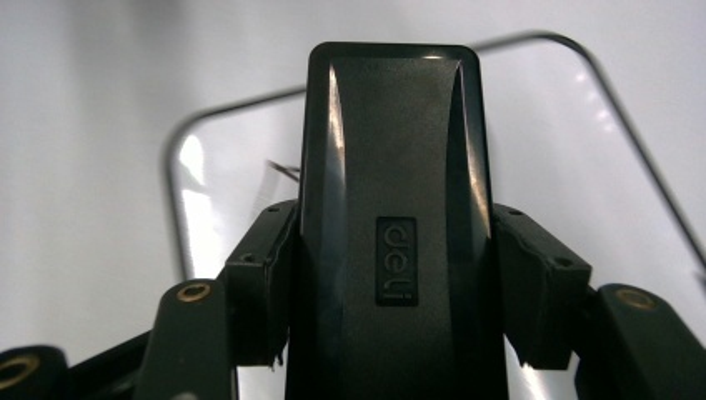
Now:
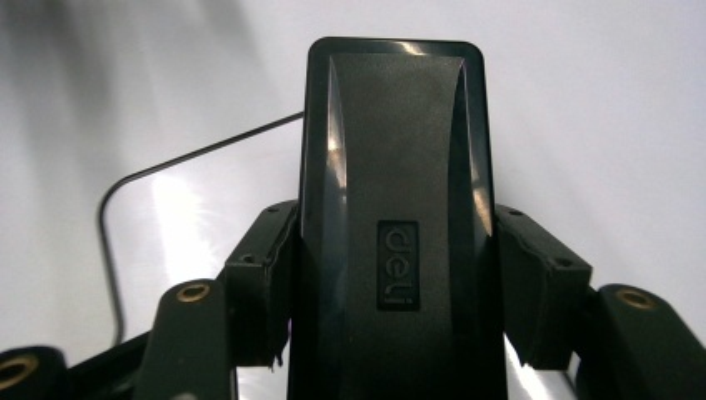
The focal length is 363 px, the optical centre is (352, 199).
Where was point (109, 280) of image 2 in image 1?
[172, 250]
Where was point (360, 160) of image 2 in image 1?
moved
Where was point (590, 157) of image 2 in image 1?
out of view
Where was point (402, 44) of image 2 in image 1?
moved
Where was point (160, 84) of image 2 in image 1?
out of view
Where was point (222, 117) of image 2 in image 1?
hidden
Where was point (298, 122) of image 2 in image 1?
hidden
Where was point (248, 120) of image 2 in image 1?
hidden
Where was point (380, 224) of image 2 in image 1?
moved
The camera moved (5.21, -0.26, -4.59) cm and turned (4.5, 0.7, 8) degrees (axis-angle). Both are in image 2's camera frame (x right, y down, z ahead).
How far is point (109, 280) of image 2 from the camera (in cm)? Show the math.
Same point in image 1: (172, 250)
Lens distortion: small
Without the rotation = (172, 250) rotated by (-4.5, -0.7, -8) degrees = (174, 305)
Parallax in x = 174 - 109 = 65 px
Pixels from centre = 174 - 352 = -178 px
Depth = (focal length * move right - pixels from centre * move ahead) / parallax = (363 * 5.21 - (-178) * (-4.59)) / 65 = (1891.23 - 817.02) / 65 = 1074.21 / 65 = 16.5 cm
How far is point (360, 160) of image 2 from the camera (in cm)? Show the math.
Same point in image 1: it moved, so can't triangulate
Depth by eye ~ 8.1 cm
